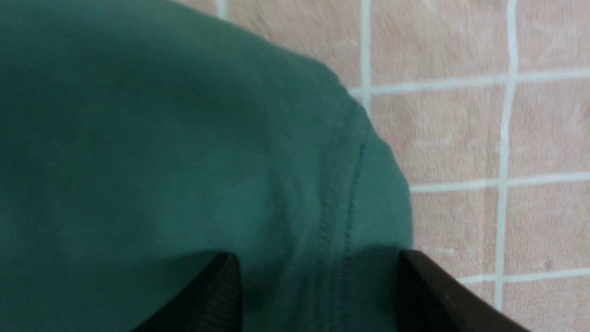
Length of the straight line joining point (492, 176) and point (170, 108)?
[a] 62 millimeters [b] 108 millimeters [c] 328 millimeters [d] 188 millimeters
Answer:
b
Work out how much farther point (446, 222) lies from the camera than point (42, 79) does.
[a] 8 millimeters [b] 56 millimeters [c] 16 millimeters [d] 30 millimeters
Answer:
d
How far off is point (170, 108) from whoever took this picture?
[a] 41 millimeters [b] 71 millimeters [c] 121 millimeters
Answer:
c
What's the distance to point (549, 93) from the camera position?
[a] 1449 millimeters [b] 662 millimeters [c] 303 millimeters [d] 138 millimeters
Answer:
d
